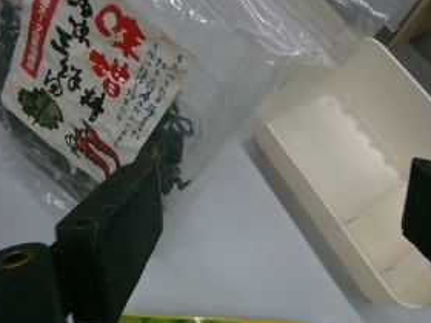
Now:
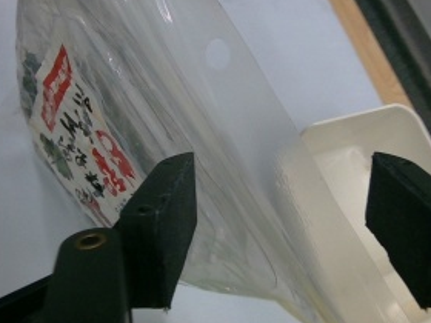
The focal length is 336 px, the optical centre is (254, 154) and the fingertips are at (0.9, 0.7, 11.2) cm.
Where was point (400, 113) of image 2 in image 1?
[374, 50]
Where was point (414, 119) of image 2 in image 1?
[391, 58]
